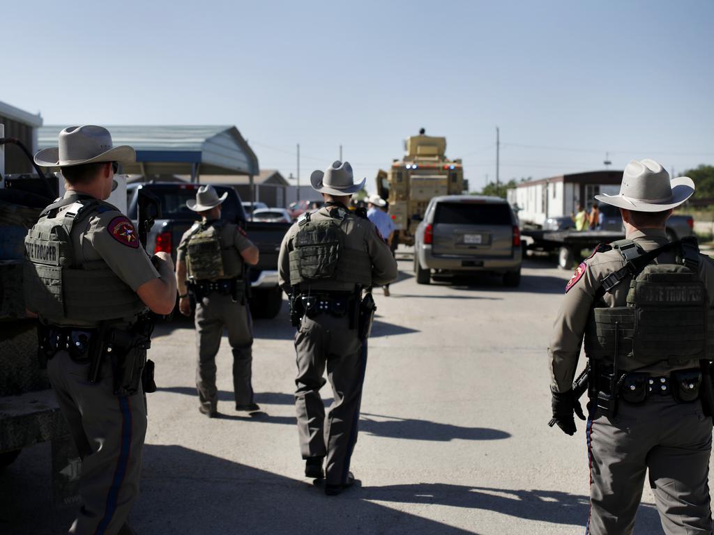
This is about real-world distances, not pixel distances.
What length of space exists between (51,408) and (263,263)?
6.41 meters

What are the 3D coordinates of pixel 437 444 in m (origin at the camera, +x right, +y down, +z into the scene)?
(0.59, 1.30, 5.50)

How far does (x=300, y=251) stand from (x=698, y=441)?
257 cm

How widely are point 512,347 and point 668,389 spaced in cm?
607

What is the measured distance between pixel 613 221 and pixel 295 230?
18.7 m

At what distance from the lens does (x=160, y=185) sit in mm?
10492

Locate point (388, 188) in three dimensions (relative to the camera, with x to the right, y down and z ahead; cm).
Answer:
(93, -238, 2245)

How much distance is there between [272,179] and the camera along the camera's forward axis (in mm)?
68625

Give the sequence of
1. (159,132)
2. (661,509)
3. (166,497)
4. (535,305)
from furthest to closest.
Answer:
(159,132) → (535,305) → (166,497) → (661,509)

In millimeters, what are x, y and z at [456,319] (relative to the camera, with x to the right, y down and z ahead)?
(1501, 785, 11258)

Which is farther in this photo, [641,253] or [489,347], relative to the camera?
[489,347]

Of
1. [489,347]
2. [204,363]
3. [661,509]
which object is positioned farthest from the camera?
[489,347]

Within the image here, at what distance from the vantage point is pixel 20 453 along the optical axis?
507 centimetres

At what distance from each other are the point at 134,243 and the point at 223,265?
302 centimetres

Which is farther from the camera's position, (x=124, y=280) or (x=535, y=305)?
(x=535, y=305)

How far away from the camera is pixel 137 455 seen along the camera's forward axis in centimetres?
312

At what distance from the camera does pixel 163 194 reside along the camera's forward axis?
10.7 metres

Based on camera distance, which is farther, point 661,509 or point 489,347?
point 489,347

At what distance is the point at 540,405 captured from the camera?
6.53m

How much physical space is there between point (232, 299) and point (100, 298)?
10.2 ft

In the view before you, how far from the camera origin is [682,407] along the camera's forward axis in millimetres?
2988

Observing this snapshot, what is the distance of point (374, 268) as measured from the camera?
4848 millimetres

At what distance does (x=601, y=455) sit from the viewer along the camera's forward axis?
3.07 metres
